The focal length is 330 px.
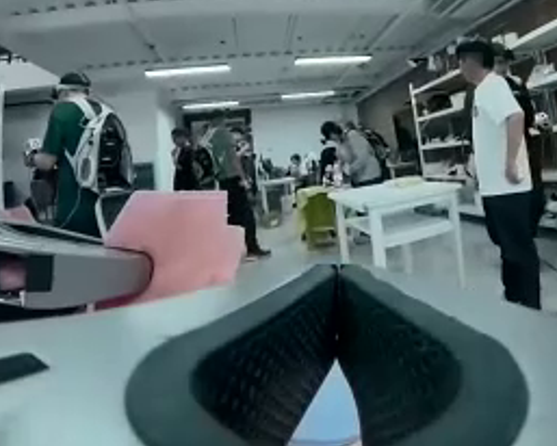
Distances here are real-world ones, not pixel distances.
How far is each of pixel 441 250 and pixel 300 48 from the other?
3.612 m

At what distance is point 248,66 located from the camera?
15.939 feet

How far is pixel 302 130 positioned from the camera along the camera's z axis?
541.4 centimetres

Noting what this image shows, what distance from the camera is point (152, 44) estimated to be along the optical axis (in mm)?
4036

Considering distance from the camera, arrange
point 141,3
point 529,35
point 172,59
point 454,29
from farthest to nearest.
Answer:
1. point 172,59
2. point 454,29
3. point 141,3
4. point 529,35

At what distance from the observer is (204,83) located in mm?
5073

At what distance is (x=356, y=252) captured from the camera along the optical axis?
11.331 feet

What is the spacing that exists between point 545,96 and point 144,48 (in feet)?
17.044

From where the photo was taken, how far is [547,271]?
75.32 inches

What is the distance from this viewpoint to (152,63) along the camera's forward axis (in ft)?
15.804

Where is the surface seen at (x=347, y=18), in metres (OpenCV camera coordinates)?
(0.848, -2.603, 3.581)

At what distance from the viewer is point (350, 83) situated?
492.4 centimetres

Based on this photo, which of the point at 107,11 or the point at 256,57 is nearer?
the point at 107,11

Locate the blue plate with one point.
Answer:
(319, 414)

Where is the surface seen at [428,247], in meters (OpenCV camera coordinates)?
(1.417, 0.300, 3.061)

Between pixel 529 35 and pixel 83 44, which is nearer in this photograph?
pixel 529 35

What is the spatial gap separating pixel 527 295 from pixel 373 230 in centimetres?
83.9

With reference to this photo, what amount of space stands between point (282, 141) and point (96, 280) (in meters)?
5.416
